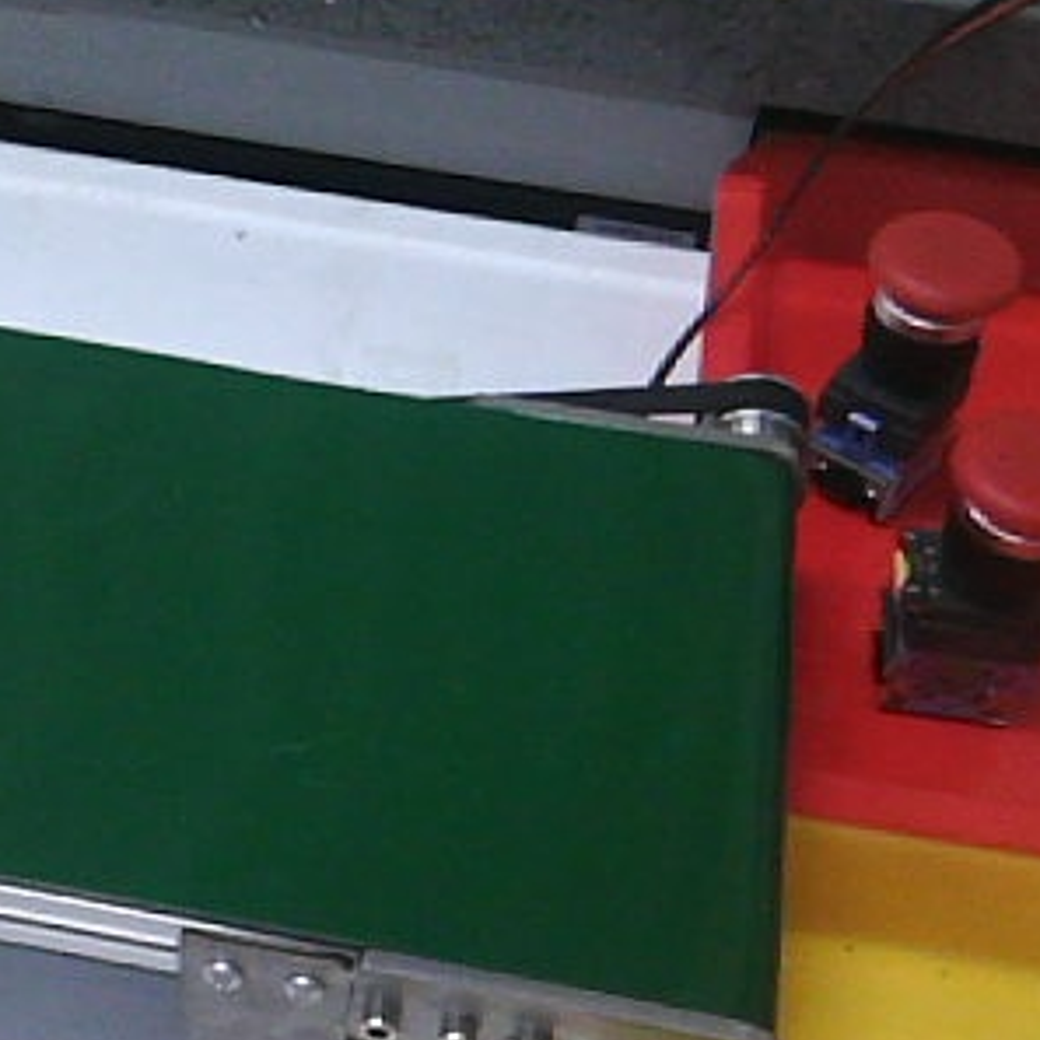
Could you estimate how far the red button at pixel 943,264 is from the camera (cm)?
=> 43.0
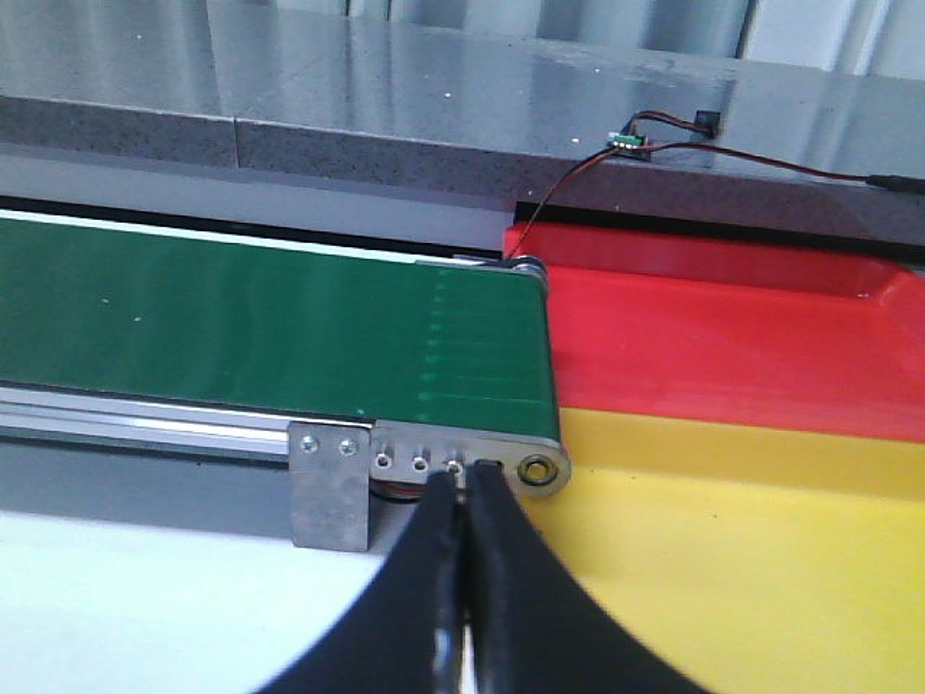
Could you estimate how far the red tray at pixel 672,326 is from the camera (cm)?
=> 51.9
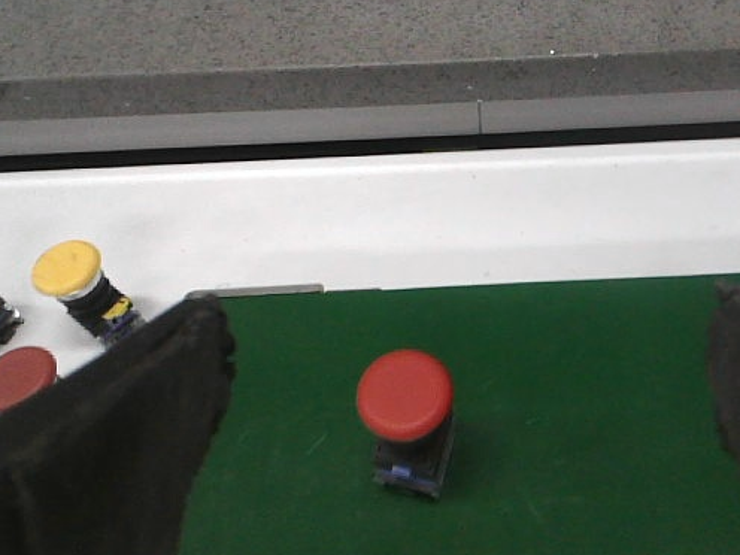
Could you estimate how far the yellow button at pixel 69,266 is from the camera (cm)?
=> 42.6
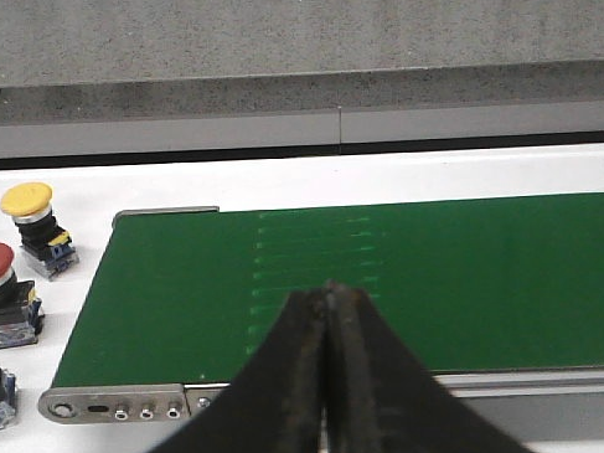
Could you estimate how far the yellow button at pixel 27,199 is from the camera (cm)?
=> 46.9
